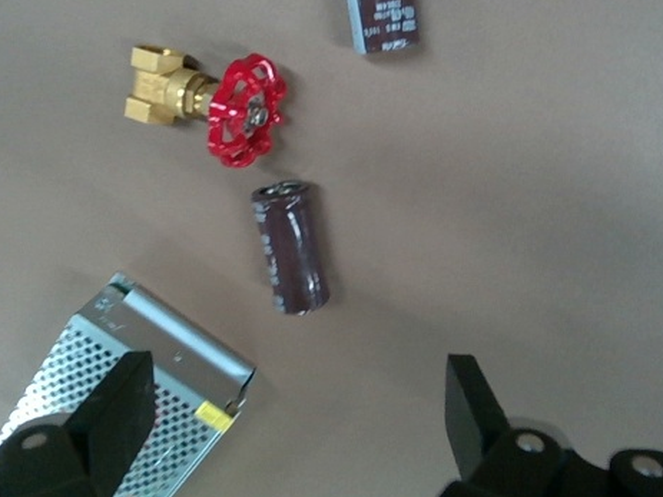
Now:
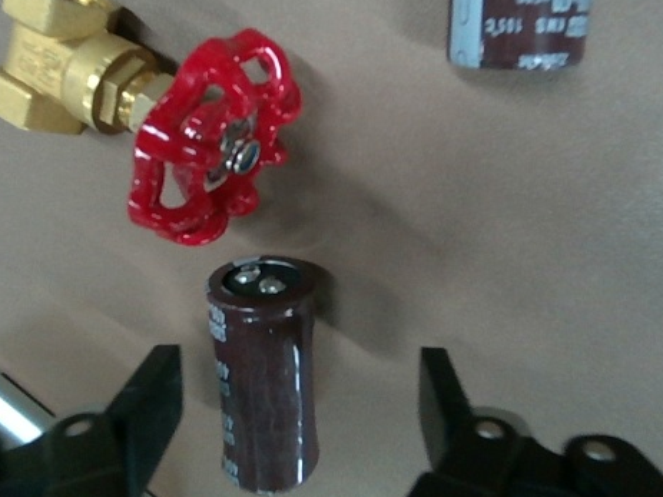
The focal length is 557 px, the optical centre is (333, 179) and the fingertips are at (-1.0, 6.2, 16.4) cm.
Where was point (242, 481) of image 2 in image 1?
[286, 306]
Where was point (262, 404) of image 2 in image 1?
[290, 255]
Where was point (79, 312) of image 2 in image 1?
[181, 234]
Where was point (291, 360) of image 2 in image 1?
[302, 226]
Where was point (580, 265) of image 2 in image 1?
[452, 152]
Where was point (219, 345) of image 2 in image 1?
[262, 225]
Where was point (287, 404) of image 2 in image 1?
[303, 254]
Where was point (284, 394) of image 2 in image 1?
[301, 248]
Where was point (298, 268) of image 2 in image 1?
[301, 182]
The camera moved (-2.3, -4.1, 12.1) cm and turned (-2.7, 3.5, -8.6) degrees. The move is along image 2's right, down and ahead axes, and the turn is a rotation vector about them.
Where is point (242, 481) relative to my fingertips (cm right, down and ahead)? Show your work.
In image 1: (286, 306)
Lens distortion: small
With the camera's turn undone = (286, 306) rotated by (2.7, -3.5, 8.6) degrees = (236, 269)
Disparity in y = 269 - 481 = -212 px
Pixels from centre = 269 - 179 = 90 px
Depth = (focal length * move down - pixels from centre * move ahead) / disparity = (557 * (-4.1) - 90 * 12.1) / (-212) = (-2283.7 - 1089) / (-212) = -3372.7 / (-212) = 15.9 cm
Right of the camera = (x - centre x) * depth / focal length = (242 - 333) * 15.9 / 557 = -2.6 cm
Down from the camera = (y - centre y) * depth / focal length = (481 - 179) * 15.9 / 557 = 8.6 cm
Offset = (right, down, depth) - fingertips = (-2.6, 8.6, 15.9) - (-1.0, 6.2, 16.4) = (-1.6, 2.4, -0.5) cm
If I closed now, would that point be between the fingertips? no
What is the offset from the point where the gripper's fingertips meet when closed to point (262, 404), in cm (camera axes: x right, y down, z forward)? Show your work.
In image 1: (290, 255)
Lens distortion: small
With the camera's turn undone = (290, 255) rotated by (2.7, -3.5, 8.6) degrees = (247, 219)
Disparity in y = 219 - 404 = -185 px
Pixels from centre = 219 - 179 = 40 px
Depth = (focal length * move down - pixels from centre * move ahead) / disparity = (557 * (-4.1) - 40 * 12.1) / (-185) = (-2283.7 - 484) / (-185) = -2767.7 / (-185) = 15.0 cm
Right of the camera = (x - centre x) * depth / focal length = (262 - 333) * 15.0 / 557 = -1.9 cm
Down from the camera = (y - centre y) * depth / focal length = (404 - 179) * 15.0 / 557 = 6.1 cm
Offset = (right, down, depth) - fingertips = (-1.9, 6.1, 15.0) - (-1.0, 6.2, 16.4) = (-0.9, -0.1, -1.4) cm
If I closed now, would that point be between the fingertips? yes
